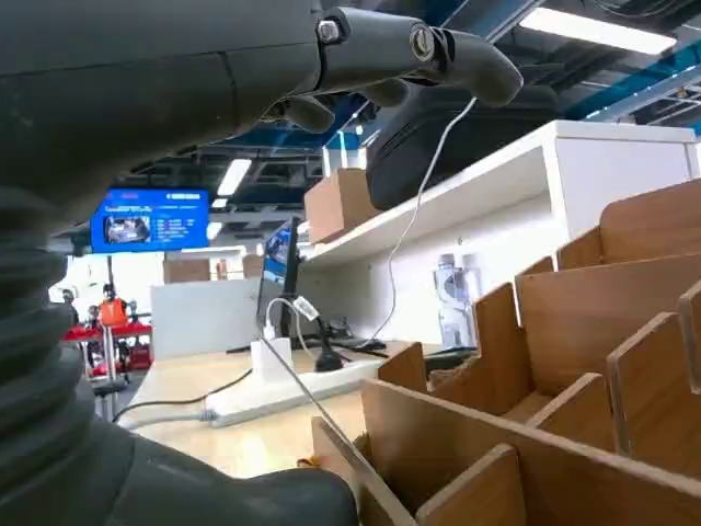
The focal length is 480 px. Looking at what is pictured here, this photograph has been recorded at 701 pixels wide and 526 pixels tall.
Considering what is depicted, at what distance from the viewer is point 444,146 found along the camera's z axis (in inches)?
21.76

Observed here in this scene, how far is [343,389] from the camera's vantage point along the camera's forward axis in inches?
22.48

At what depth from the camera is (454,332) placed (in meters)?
0.853

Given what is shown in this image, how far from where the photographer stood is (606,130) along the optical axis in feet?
1.360
